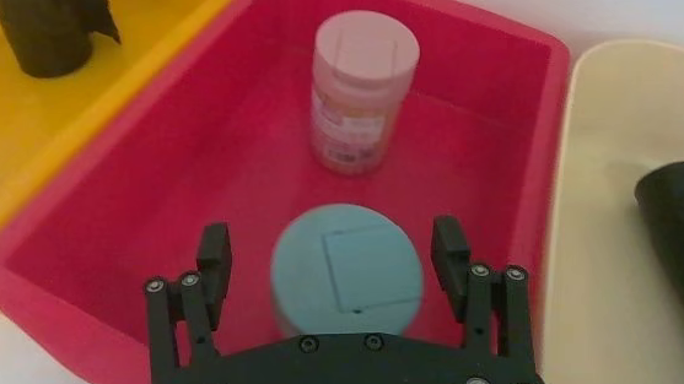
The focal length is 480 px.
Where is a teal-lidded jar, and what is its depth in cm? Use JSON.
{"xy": [348, 272], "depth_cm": 15.6}
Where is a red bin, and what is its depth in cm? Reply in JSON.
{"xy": [224, 141], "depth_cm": 28.9}
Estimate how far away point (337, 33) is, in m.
0.236
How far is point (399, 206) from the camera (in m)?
0.271
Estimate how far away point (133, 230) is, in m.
0.239
